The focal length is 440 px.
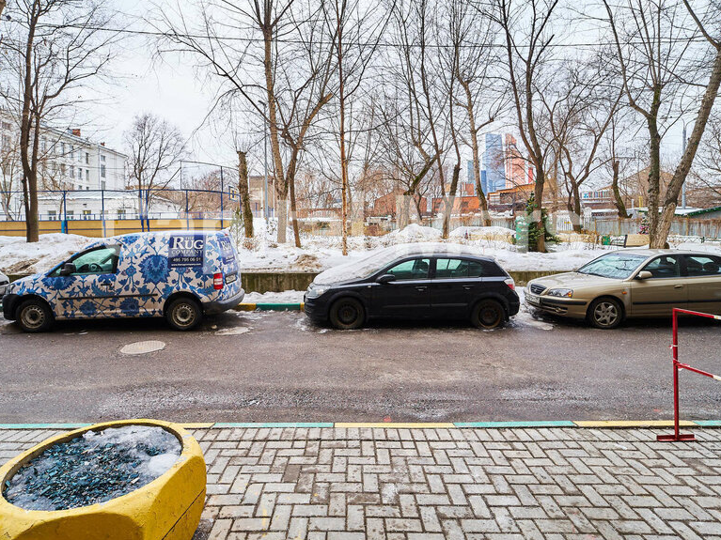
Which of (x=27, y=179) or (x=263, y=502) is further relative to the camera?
(x=27, y=179)

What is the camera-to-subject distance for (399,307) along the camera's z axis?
8509 millimetres

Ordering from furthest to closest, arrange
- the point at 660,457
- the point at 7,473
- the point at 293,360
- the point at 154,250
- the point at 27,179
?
the point at 27,179 > the point at 154,250 > the point at 293,360 > the point at 660,457 > the point at 7,473

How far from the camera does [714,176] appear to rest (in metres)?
43.9

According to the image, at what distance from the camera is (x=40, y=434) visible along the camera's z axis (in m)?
3.82

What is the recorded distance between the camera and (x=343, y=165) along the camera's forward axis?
49.0 feet

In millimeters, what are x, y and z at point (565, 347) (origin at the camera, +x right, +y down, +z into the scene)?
(3320, 1254, 7292)

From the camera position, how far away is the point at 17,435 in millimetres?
3809

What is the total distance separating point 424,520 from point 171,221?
79.5ft

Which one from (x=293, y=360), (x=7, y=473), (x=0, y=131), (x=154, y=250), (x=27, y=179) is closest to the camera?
(x=7, y=473)

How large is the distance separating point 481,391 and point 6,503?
445 cm

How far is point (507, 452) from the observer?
3576 mm

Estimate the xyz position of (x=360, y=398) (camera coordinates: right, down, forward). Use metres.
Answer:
(-0.01, 1.44, 4.91)

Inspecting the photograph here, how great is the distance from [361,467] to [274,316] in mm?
6754

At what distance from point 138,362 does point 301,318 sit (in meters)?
3.81

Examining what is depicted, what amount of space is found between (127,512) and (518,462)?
8.91 ft

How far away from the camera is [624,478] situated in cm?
322

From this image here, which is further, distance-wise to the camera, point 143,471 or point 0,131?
point 0,131

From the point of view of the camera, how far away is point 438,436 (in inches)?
152

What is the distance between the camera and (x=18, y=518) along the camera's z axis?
1839 millimetres

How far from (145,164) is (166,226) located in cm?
2569

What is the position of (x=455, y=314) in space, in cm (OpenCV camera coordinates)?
(182, 85, 859)

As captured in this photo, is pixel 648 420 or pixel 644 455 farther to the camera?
pixel 648 420
